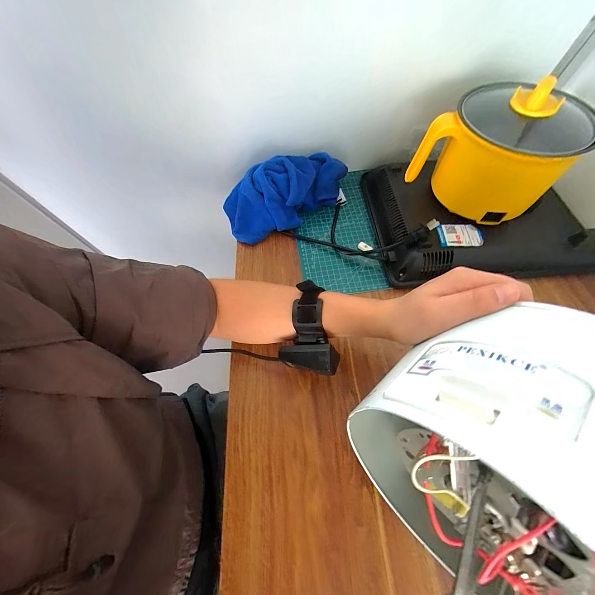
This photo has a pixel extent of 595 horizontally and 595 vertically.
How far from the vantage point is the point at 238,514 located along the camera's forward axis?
29.6cm

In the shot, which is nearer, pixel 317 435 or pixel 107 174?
pixel 317 435

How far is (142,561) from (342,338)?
12.36 inches

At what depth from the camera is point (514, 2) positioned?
331 millimetres

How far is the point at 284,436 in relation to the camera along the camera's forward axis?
333mm

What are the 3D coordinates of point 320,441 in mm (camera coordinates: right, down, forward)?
(29, 179, 328)

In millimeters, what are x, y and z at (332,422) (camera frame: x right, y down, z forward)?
(45, 161, 339)

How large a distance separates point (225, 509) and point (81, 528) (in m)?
0.141

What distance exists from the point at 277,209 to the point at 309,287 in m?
0.216

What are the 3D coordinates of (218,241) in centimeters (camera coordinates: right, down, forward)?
(-20.8, -14.7, 69.1)

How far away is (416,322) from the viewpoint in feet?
0.766

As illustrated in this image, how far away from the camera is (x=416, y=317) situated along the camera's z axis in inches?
9.20

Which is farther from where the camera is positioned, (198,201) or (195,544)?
(198,201)

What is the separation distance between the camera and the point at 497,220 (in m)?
0.410

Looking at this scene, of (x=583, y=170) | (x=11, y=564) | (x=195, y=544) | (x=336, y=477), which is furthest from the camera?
(x=583, y=170)

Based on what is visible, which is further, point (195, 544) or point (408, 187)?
point (408, 187)

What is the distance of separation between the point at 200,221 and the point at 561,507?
0.694 metres

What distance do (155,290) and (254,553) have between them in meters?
0.296

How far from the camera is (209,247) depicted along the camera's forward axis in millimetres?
711

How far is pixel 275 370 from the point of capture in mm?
376

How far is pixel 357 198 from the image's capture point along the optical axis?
530 mm

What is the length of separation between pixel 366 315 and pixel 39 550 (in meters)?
0.299

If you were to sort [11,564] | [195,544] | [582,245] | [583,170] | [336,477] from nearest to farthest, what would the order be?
[11,564] < [336,477] < [195,544] < [582,245] < [583,170]
